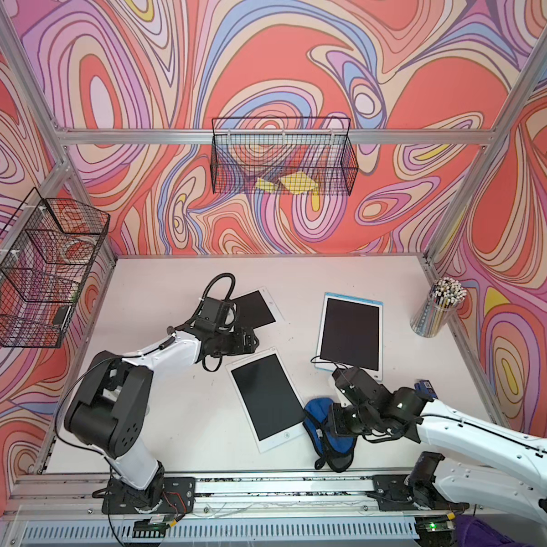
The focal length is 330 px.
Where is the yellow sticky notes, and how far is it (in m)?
(296, 182), 0.927 m
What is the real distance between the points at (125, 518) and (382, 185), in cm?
112.5
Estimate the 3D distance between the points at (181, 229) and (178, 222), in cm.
3.5
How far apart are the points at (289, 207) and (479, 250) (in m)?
0.60
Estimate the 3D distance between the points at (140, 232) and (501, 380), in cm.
121.2
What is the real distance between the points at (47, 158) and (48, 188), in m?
0.10
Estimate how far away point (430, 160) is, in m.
0.99
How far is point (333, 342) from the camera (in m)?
1.00
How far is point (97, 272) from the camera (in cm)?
117.8
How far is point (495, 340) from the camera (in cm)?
94.3
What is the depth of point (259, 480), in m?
0.78
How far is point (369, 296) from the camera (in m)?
1.11
